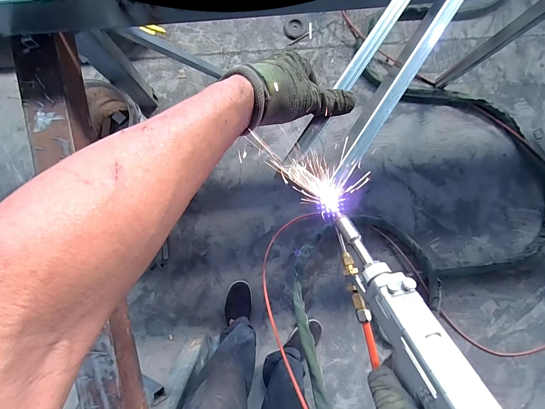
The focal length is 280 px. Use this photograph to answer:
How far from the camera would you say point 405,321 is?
22.3cm

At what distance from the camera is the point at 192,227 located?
1152 millimetres

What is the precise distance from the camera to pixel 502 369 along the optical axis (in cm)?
121.2

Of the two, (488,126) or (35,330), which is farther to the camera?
(488,126)

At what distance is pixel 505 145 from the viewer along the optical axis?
122.6 cm

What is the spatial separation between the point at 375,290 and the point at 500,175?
4.509ft

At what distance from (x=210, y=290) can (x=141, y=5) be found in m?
0.98

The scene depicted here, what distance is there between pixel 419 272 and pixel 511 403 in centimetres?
71.1

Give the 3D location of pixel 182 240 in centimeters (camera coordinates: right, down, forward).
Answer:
(-37.6, 14.8, 115.5)

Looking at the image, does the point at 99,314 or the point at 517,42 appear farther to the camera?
the point at 517,42

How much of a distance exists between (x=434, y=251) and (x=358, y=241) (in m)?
1.13

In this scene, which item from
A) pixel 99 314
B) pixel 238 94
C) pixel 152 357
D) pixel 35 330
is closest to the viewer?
pixel 35 330

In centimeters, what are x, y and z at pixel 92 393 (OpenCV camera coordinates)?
(-32.6, 34.1, 50.0)

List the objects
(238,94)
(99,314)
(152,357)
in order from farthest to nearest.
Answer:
(152,357)
(238,94)
(99,314)

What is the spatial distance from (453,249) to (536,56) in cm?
94.0

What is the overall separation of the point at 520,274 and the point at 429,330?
1.44 metres

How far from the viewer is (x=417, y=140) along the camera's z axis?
1216mm

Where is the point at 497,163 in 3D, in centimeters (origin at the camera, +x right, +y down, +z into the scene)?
(100.0, -18.3, 123.0)

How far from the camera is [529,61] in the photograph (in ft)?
4.05

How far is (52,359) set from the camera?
14.1 cm

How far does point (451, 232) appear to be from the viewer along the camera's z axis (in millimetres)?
1217

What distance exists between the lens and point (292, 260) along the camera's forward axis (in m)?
1.18

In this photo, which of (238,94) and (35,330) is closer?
(35,330)
